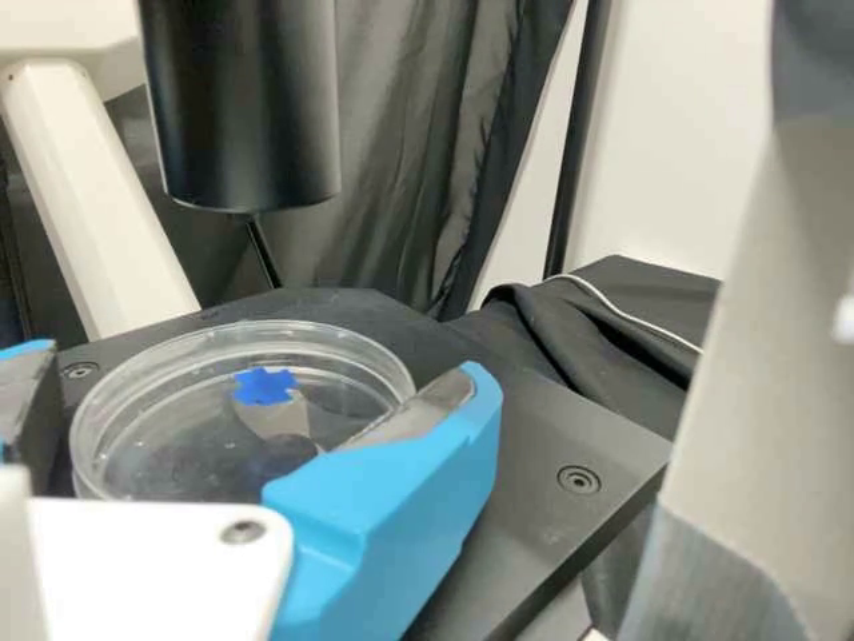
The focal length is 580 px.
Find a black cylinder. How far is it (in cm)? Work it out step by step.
Position in the image: (242, 70)
Edge pixels: (152, 108), (336, 100)
Size in the image = sqrt((336 - 152)**2 + (108 - 100)**2) = 184 px
Actual size ~ 4.4 cm
Distance = focal length * actual size / size in the image = 580 * 4.4 / 184 = 13.9 cm
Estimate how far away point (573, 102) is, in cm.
89.2
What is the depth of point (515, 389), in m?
0.218
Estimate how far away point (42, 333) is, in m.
0.807
